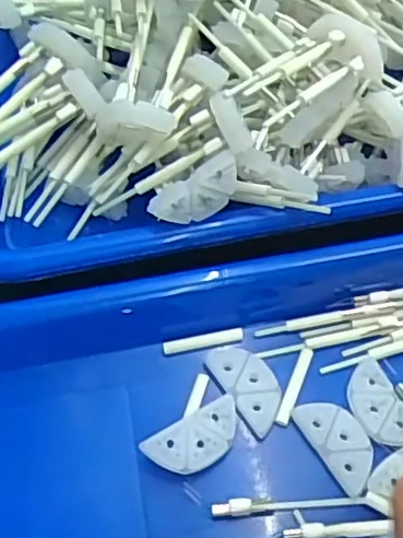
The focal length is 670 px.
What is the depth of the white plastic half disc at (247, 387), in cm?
27.3
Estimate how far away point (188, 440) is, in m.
0.25
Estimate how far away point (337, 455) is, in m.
0.26
